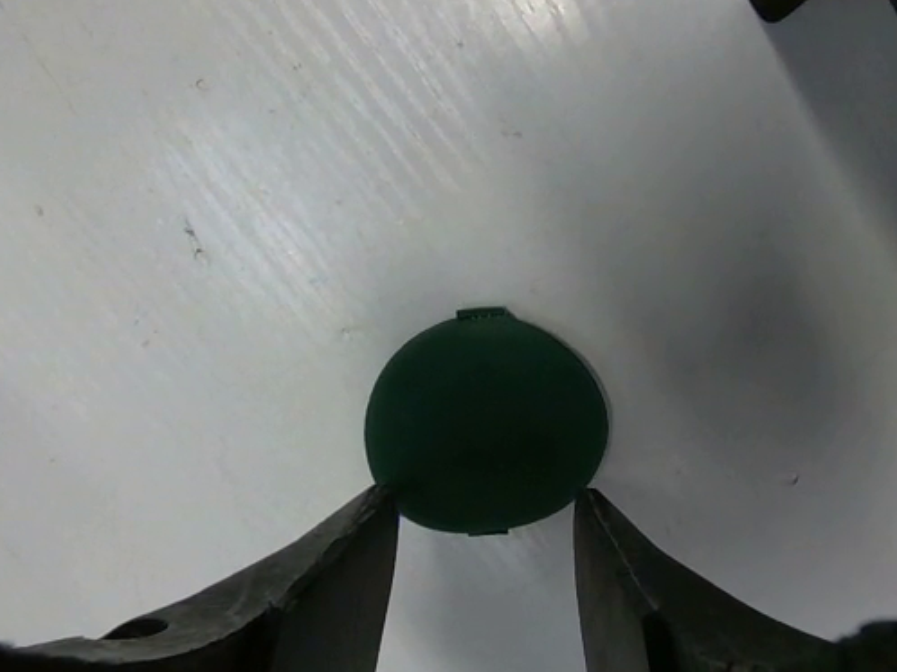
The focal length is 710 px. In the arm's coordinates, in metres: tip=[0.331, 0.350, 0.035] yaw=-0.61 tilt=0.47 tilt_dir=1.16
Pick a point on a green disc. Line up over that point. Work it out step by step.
Green disc: pixel (487, 418)
Going straight down, the gripper lands at: (489, 478)
Offset right in the picture ~ 0.000 m
Offset up in the picture ~ 0.014 m
Picture right, in the arm's axes = (cos(yaw), sin(yaw)) = (cos(-0.61), sin(-0.61)) = (0.820, -0.573)
Picture up, in the arm's axes = (-sin(yaw), cos(yaw)) = (0.573, 0.820)
Move = offset right * picture right + offset up * picture up = 0.000 * (0.820, -0.573) + 0.014 * (0.573, 0.820) = (0.008, 0.011) m
Goal = tip + move = (0.331, 0.350) + (0.008, 0.011) = (0.339, 0.361) m
Distance to move = sqrt(0.008**2 + 0.011**2) = 0.014 m
Lined up to begin with (within 0.02 m)? 0.014 < 0.02, so yes
